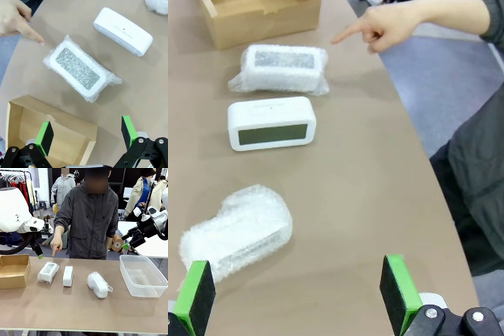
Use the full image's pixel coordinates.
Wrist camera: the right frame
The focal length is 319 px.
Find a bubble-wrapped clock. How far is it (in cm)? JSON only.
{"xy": [279, 67], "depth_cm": 54.3}
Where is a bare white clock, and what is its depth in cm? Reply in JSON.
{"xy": [272, 123], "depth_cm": 47.0}
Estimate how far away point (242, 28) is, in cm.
60.7
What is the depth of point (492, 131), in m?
0.55
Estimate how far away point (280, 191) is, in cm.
49.5
